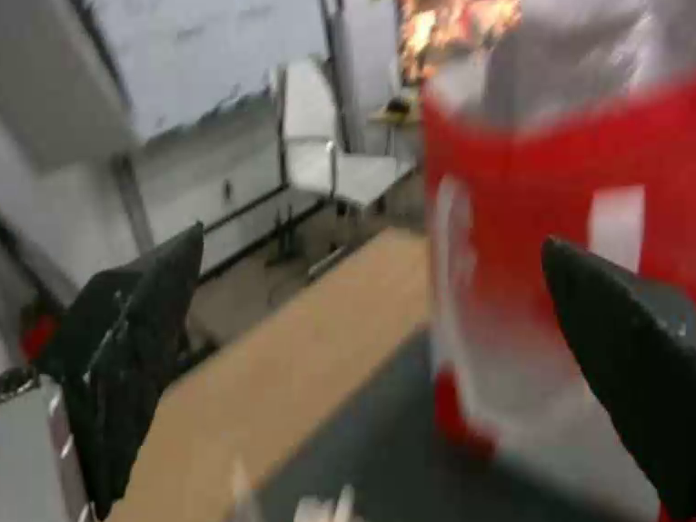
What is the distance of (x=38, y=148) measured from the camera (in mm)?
1532

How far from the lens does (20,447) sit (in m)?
0.064

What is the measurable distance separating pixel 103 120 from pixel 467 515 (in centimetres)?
142.9

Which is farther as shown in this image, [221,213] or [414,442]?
[221,213]

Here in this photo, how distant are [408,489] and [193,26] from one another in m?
2.748

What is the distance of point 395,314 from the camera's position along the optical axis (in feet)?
2.275

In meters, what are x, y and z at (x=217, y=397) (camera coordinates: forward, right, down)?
(0.637, -0.188, 0.148)

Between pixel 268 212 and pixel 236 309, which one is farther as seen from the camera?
pixel 268 212

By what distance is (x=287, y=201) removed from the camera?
3374 millimetres

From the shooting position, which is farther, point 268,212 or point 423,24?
point 268,212

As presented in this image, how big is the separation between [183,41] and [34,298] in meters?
1.418

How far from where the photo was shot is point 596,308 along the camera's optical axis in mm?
101

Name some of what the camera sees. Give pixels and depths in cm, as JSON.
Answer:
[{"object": "bag", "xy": [609, 194], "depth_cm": 21.6}]

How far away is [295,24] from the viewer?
10.432 ft

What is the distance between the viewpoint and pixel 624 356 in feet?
0.304

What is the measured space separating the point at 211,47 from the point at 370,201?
4.650ft

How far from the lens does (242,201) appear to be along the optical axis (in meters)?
3.167

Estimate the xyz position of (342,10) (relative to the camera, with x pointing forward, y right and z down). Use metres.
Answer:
(3.453, -0.044, -1.480)
